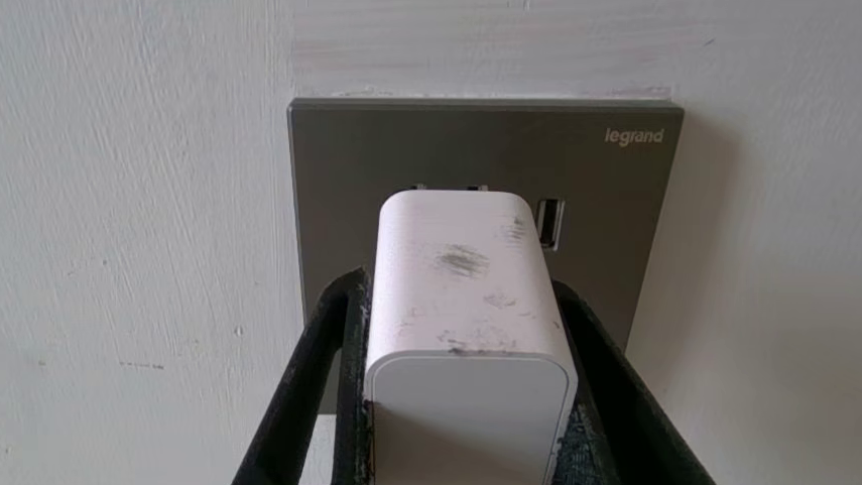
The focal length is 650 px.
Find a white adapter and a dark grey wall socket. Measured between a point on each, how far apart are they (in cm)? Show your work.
White adapter: pixel (464, 374), depth ≈ 8.7 cm
Dark grey wall socket: pixel (373, 161), depth ≈ 14.4 cm
Difference across the image ≈ 4.5 cm
Depth difference = 14.4 − 8.7 = 5.7 cm
Distance = √(difference across the image² + depth difference²) = √(4.5² + 5.7²) = 7.3 cm
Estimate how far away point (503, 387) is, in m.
0.09
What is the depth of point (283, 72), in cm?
14.0
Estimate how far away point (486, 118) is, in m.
0.14
